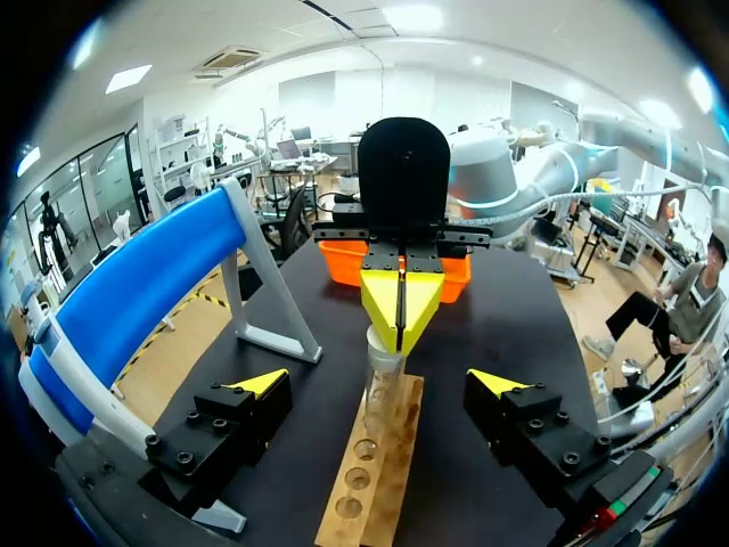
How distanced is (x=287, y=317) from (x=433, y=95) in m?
5.233

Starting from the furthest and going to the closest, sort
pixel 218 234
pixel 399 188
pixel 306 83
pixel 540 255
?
pixel 306 83 → pixel 540 255 → pixel 218 234 → pixel 399 188

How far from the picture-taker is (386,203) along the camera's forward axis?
0.575 feet

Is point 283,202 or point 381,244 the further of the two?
point 283,202

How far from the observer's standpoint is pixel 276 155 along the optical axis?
8.208 ft

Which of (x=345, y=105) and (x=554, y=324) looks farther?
(x=345, y=105)

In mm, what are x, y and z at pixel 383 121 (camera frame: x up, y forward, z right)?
(112, 138, 5)

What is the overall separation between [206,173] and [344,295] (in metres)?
2.745

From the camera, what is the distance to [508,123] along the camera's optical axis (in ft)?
5.969

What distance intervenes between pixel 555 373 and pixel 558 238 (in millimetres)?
2159

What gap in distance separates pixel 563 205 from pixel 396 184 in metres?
2.492

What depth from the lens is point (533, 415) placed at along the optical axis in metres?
0.063

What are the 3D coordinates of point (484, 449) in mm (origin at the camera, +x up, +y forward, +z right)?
(-214, 239, 141)

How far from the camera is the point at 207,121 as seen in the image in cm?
286.1

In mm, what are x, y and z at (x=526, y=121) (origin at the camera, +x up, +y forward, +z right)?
(3345, 3349, 3067)

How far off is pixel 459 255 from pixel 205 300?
201.9cm

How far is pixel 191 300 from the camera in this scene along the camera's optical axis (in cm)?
158.7

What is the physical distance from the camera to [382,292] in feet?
0.437

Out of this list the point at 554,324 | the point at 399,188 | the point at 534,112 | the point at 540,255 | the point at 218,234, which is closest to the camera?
the point at 399,188

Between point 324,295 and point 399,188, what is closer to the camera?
point 399,188

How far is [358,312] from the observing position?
0.443m

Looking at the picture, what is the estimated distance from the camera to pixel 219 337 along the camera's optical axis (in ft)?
1.225

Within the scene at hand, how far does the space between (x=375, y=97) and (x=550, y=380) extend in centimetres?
554.0
